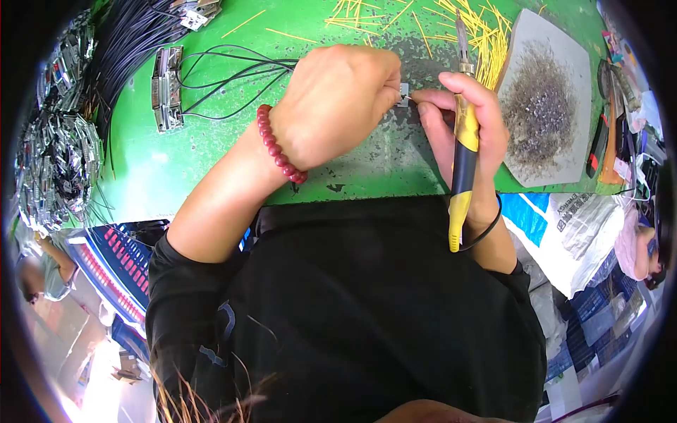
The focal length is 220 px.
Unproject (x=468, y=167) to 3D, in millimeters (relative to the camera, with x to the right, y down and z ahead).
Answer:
(97, -37, 144)

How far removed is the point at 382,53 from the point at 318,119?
2.61 inches

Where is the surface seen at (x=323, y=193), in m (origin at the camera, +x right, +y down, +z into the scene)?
(-0.021, -0.025, 0.244)

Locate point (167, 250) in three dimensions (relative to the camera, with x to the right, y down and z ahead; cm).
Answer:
(-18.1, 3.6, 16.8)

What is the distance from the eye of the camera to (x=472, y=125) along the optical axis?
0.418 feet

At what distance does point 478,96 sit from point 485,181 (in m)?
0.079

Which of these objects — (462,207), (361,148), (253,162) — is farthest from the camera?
(361,148)

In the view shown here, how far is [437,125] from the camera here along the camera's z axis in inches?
6.17

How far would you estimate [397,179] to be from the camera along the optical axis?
0.235 metres

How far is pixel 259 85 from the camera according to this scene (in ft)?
0.565

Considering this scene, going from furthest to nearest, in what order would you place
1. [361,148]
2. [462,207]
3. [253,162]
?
[361,148]
[462,207]
[253,162]

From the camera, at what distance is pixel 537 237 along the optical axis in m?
0.463

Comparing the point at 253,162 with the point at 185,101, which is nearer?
the point at 253,162

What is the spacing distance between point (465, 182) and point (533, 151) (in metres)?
0.175

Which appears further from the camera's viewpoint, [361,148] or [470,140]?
[361,148]

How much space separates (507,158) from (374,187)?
176 millimetres

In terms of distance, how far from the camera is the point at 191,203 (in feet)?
0.542

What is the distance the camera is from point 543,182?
0.219 meters

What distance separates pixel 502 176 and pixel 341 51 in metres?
0.255

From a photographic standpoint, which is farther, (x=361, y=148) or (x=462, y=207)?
(x=361, y=148)

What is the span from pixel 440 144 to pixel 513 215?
0.679 metres

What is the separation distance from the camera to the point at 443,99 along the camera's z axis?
0.478ft

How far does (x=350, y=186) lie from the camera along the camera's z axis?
24.0 centimetres
